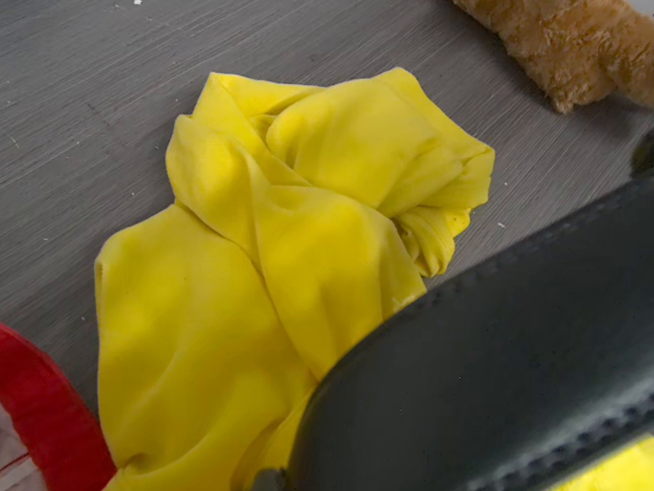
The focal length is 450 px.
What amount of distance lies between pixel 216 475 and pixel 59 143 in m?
0.268

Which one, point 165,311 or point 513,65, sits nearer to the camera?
point 165,311

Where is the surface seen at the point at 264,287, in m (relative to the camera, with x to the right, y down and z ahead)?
(-0.035, 0.022, 0.244)

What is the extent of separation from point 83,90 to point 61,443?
0.268 meters

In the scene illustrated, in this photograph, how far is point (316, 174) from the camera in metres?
0.290

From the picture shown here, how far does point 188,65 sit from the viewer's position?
39.5 centimetres

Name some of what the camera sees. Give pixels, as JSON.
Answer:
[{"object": "strap", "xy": [602, 312]}]

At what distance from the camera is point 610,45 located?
408mm

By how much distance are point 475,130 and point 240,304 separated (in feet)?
0.983

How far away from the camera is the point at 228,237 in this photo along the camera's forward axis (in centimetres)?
25.4

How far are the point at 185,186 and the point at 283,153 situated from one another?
0.068 meters

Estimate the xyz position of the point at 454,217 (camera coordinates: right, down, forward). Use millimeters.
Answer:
(89, -19, 329)

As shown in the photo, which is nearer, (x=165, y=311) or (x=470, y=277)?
(x=470, y=277)

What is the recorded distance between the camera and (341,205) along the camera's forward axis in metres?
0.241

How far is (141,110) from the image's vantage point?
1.188 ft

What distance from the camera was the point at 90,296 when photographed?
11.17 inches

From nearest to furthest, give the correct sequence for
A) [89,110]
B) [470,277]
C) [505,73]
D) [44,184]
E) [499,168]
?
1. [470,277]
2. [44,184]
3. [89,110]
4. [499,168]
5. [505,73]

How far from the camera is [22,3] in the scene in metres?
0.389
